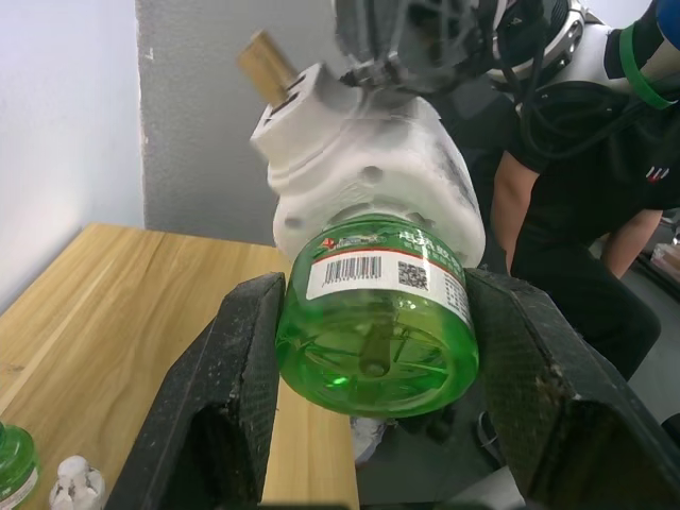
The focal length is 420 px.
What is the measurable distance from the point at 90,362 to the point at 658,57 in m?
0.482

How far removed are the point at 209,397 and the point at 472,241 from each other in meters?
0.080

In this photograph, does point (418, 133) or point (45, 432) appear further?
point (45, 432)

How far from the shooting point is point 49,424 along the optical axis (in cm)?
30.9

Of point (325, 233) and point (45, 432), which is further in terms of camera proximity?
point (45, 432)

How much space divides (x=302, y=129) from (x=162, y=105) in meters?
0.657

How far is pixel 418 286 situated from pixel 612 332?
3.584ft

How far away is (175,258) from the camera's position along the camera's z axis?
518 millimetres

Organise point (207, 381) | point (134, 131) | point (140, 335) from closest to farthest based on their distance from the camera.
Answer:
1. point (207, 381)
2. point (140, 335)
3. point (134, 131)

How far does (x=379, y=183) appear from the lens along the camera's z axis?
101mm

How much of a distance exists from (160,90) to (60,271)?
1.173 feet

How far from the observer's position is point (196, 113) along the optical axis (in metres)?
0.688

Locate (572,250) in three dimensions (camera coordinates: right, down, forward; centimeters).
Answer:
(54.4, -0.7, 96.6)

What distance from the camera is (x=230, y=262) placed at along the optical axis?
1.737 ft

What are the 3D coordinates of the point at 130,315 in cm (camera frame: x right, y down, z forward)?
(-20.8, 6.2, 42.5)

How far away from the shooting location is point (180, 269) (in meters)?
0.505

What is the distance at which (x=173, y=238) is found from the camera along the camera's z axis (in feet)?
1.811

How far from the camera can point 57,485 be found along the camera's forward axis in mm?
265

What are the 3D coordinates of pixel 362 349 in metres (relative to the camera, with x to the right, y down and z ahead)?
(0.005, 0.019, 0.083)

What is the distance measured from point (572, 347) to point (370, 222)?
4.6 cm

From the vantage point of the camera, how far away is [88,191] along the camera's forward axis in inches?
19.23

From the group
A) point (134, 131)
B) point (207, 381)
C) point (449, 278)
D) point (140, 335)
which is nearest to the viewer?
point (207, 381)

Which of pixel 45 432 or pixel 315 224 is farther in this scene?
pixel 45 432
